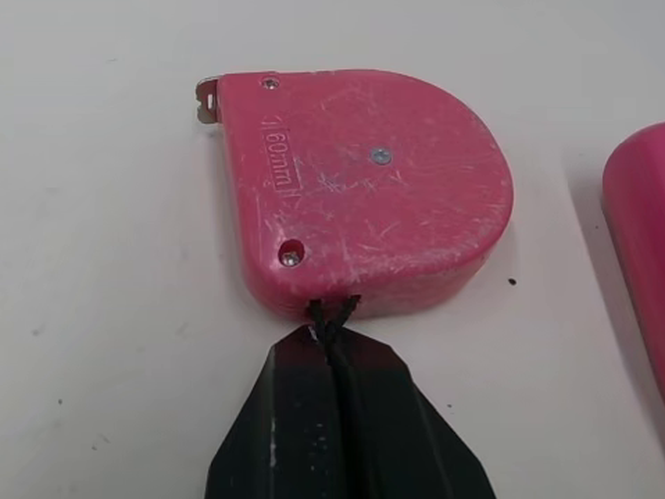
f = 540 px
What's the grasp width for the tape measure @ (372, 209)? 5.4 cm
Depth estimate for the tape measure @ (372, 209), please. 9.9 cm
